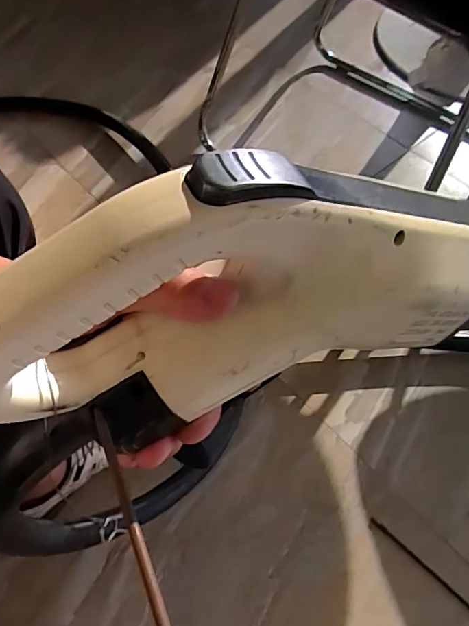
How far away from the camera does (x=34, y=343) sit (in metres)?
0.16

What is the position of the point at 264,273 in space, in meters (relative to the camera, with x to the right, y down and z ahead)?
(0.011, -0.015, 0.202)

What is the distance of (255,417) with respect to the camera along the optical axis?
31.33 inches

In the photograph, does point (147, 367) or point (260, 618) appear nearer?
point (147, 367)

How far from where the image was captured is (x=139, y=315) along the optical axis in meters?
0.22

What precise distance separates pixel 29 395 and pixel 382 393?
2.433 feet

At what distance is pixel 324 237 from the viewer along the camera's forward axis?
18.3cm

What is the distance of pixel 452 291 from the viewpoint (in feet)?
0.75

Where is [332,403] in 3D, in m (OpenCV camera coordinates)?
(0.155, 0.148, 0.830)

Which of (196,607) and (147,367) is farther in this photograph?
(196,607)

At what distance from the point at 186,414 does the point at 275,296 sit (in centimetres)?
6.8

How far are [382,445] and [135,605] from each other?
0.43 meters

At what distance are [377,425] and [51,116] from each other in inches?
40.97

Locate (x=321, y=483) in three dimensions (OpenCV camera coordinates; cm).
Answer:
(12.6, 25.5, 75.6)

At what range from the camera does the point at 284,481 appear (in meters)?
0.76

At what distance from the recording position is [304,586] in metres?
0.68

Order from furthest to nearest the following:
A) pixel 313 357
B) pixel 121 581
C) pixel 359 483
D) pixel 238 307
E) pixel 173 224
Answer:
pixel 313 357, pixel 359 483, pixel 121 581, pixel 238 307, pixel 173 224

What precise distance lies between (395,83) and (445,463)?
926 millimetres

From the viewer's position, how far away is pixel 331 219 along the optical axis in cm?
18.1

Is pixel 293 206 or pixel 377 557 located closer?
pixel 293 206

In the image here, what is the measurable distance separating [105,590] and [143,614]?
5.9 centimetres

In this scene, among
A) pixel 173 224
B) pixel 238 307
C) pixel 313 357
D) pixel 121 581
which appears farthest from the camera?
pixel 313 357

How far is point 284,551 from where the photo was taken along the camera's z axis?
2.291ft
